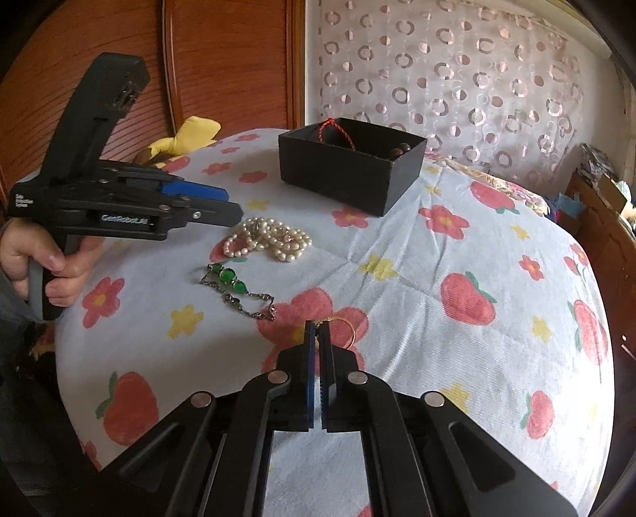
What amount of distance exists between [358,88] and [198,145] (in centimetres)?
171.4

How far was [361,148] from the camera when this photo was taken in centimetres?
29.9

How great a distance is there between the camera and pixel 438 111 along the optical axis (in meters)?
1.454

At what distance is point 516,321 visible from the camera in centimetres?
13.6

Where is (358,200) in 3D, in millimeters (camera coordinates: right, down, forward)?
(39, -64, 222)

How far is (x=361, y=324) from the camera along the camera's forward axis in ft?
0.466

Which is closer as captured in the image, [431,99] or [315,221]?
[315,221]

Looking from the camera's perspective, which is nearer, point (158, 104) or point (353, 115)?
point (158, 104)

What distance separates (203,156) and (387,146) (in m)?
0.297

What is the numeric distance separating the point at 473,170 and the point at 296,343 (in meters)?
1.342

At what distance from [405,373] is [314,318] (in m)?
0.063

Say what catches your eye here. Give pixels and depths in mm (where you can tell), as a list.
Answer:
- green-stone chain [235,286]
- thin gold ring [346,330]
- bed [437,278]: 166 mm

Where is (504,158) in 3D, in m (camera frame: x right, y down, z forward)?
(1.488, -0.870, 1.374)

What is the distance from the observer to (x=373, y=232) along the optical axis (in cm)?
20.4

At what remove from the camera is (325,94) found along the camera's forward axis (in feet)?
5.991

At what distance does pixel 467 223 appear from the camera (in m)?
0.220

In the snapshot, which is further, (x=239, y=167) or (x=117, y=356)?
(x=239, y=167)

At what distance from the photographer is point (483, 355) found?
121 mm
